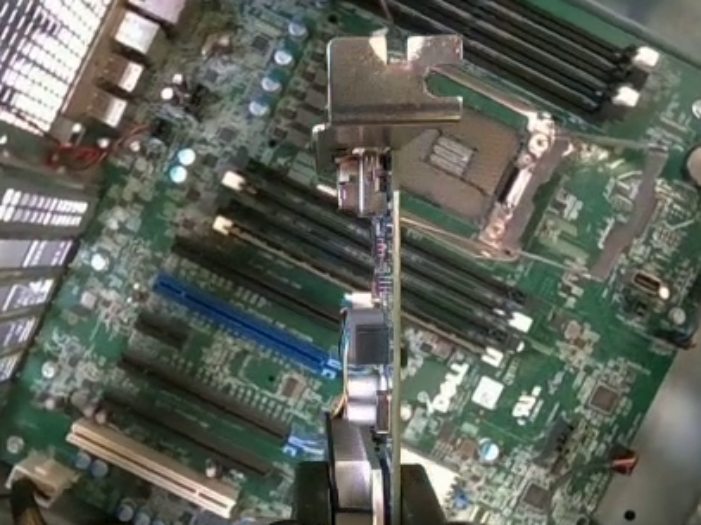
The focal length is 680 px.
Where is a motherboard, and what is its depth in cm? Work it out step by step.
Position in the image: (574, 215)
Edge pixels: (113, 152), (653, 399)
Size in pixels = √((653 − 113)² + (399 − 152)²) = 594 px
Real size ≈ 28.8 cm
Depth = focal length × real size ÷ size in pixels = 680 × 28.8 ÷ 594 = 33.0 cm
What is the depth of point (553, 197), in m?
0.325
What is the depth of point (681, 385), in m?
0.340
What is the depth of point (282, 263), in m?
0.327
